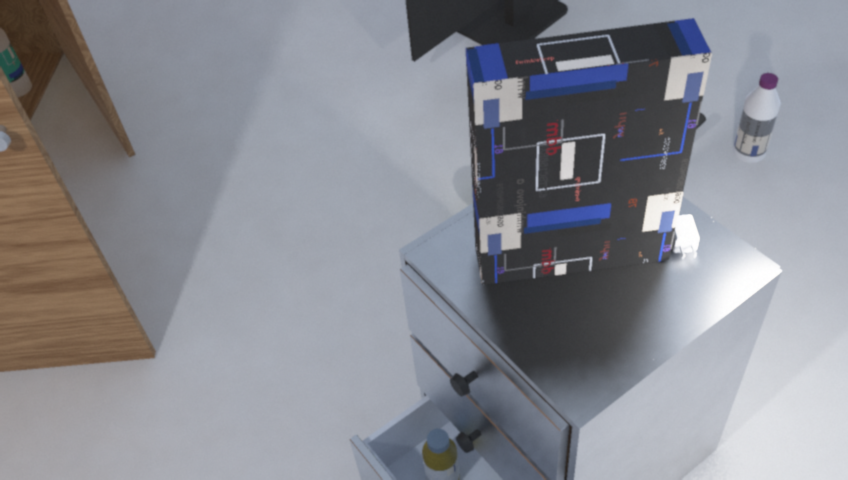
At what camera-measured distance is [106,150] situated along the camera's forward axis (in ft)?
5.998

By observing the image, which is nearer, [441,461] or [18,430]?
[441,461]

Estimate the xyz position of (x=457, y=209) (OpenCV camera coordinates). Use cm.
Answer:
(6.1, -5.6, 165.3)

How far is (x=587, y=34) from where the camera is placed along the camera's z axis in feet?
2.702

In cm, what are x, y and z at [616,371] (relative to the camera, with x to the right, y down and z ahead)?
(19.8, 13.5, 92.8)

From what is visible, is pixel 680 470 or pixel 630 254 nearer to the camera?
pixel 630 254

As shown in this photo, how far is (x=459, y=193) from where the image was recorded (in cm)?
167.9

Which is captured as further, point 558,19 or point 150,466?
point 558,19

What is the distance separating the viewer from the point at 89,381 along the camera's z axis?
1.471 meters

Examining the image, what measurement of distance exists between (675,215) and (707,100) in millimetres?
919

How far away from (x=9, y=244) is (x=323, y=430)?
20.63 inches

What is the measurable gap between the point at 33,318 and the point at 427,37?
0.906 metres

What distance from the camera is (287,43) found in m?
2.012

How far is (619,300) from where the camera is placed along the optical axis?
0.985m

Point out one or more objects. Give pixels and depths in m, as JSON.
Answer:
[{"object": "bottle", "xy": [440, 456], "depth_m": 1.218}]

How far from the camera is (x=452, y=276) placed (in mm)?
1024

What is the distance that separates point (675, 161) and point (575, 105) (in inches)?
5.46

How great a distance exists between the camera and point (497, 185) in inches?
35.13
